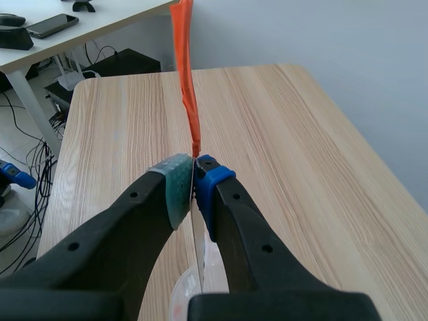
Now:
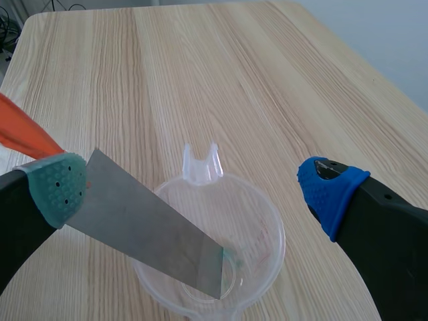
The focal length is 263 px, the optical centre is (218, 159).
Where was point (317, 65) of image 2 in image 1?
[314, 135]
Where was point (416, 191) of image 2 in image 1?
[383, 261]
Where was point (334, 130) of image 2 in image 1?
[321, 202]
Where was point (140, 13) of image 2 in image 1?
[166, 79]
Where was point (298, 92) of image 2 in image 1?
[295, 163]
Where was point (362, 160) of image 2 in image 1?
[342, 231]
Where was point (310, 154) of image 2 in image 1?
[300, 225]
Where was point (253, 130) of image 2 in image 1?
[255, 200]
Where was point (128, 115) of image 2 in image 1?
hidden
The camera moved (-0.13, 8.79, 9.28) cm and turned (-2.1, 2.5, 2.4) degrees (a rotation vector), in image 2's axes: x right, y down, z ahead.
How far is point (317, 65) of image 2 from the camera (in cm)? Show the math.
In image 1: (314, 135)
Lens distortion: small
Without the rotation = (314, 135) rotated by (2.1, -2.5, -2.4) degrees = (300, 122)
Disparity in y = 122 - 65 = 57 px
Pixels from centre = 122 - 159 = -37 px
Depth = (focal length · move down - pixels from centre · move ahead) / disparity = (263 · 8.79 - (-37) · 9.28) / 57 = (2311.77 - (-343.36)) / 57 = 2655.13 / 57 = 46.6 cm
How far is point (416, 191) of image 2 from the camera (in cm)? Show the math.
In image 1: (383, 261)
Lens distortion: too large to triangulate
Depth ≈ 30.1 cm
